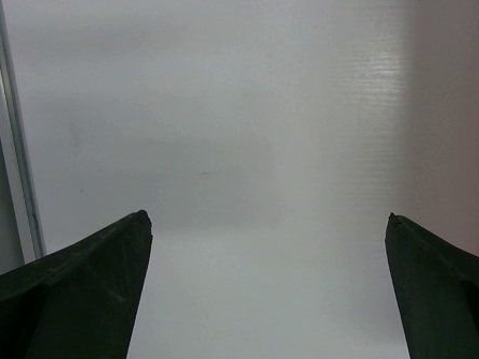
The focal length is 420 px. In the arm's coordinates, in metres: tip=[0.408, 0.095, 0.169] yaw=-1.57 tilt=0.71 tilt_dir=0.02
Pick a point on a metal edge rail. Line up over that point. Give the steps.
Metal edge rail: pixel (6, 129)
Where the gripper would land: (282, 162)
Offset right in the image ~ -0.202 m
Offset up in the image ~ 0.024 m
Image right, in the arm's axes = (cos(yaw), sin(yaw)) = (cos(-1.57), sin(-1.57)) = (0.001, -1.000)
Image up, in the arm's axes = (-sin(yaw), cos(yaw)) = (1.000, 0.001)
Move = offset right * image right + offset up * image up = -0.202 * (0.001, -1.000) + 0.024 * (1.000, 0.001) = (0.024, 0.202) m
Goal = tip + move = (0.408, 0.095) + (0.024, 0.202) = (0.432, 0.297) m
Distance to move = sqrt(0.024**2 + 0.202**2) = 0.203 m
Lined up before the move (within 0.02 m)? 0.203 >= 0.02, so no
